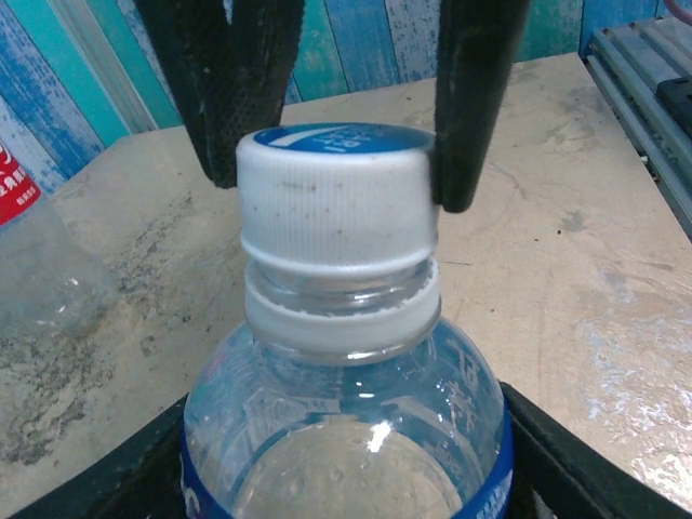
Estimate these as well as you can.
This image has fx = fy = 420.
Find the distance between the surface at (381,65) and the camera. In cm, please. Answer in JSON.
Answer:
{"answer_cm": 62.1}
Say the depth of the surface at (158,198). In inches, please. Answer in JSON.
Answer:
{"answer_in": 19.5}
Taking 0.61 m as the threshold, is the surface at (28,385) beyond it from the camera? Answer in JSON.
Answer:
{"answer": false}
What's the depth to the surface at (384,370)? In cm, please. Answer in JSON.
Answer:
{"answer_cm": 6.7}
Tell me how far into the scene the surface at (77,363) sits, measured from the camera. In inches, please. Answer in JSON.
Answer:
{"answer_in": 12.1}
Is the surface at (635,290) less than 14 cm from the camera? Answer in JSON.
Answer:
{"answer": false}
